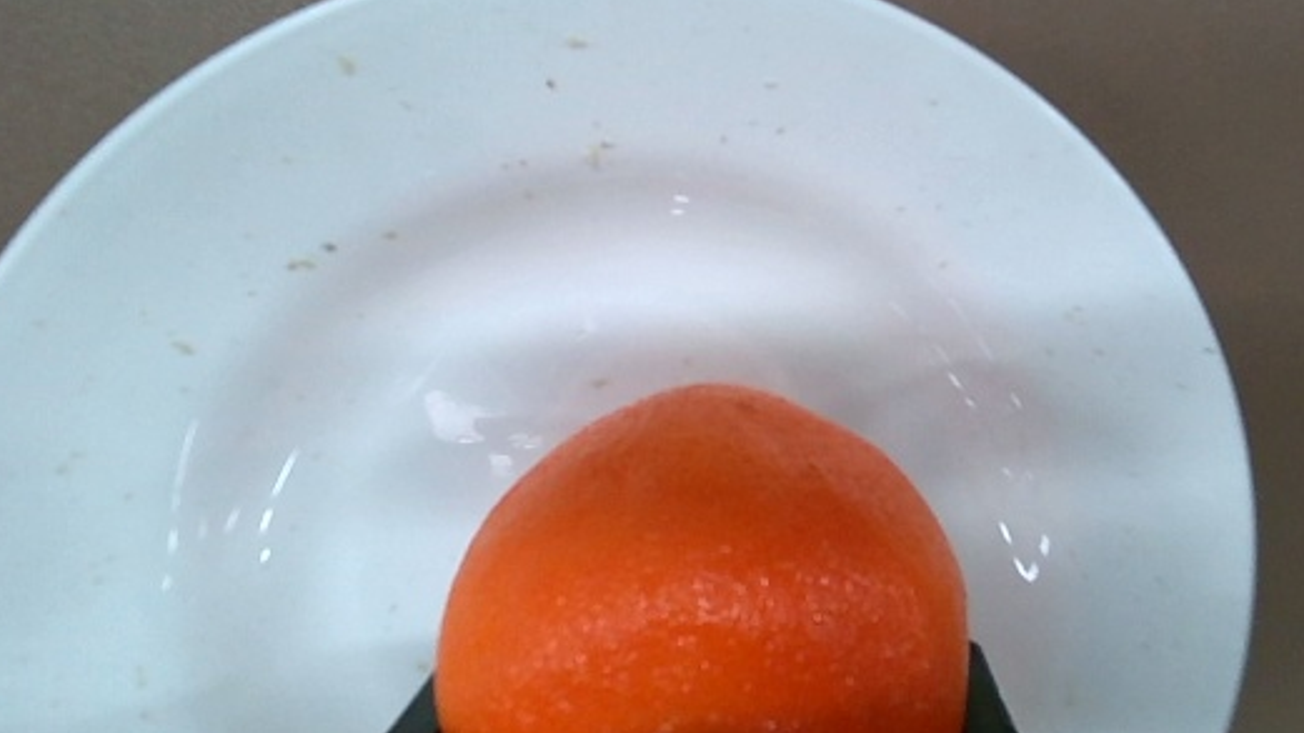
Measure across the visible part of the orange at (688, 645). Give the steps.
Actual size ≈ 6.8 cm
Edges: (439, 645), (967, 645)
Size in pixels = 967 - 439 = 528 px
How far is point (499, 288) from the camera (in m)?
0.172
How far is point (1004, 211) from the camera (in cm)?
17.5
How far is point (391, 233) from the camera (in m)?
0.163
